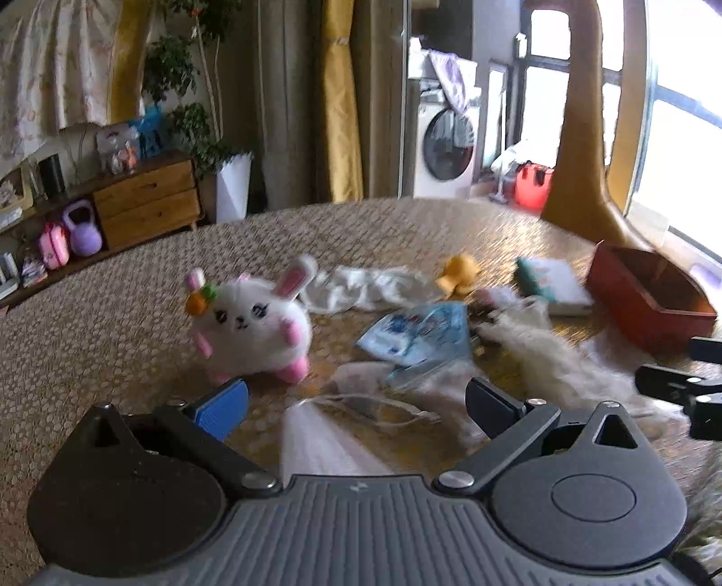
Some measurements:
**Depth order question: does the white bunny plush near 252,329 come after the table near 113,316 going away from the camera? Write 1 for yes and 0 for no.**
0

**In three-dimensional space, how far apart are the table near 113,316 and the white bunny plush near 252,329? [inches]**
11.1 in

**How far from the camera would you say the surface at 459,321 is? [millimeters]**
347 mm

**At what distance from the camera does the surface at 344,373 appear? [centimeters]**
28.5 cm

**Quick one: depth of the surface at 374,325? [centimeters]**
36.3 cm

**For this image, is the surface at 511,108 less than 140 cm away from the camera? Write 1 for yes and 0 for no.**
0

